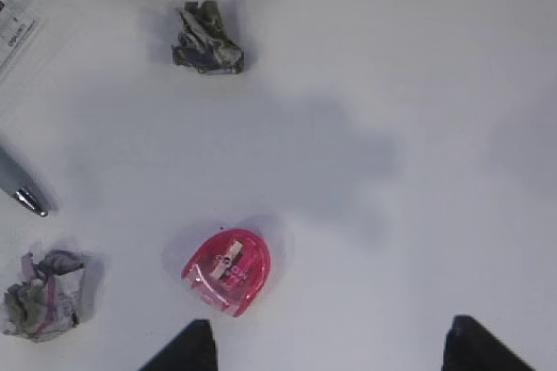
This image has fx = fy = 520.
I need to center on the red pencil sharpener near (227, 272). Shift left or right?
Left
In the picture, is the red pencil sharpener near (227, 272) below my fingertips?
No
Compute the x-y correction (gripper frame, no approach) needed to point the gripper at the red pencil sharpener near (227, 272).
Left 47 mm, down 55 mm
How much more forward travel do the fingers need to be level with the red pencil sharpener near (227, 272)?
124 mm
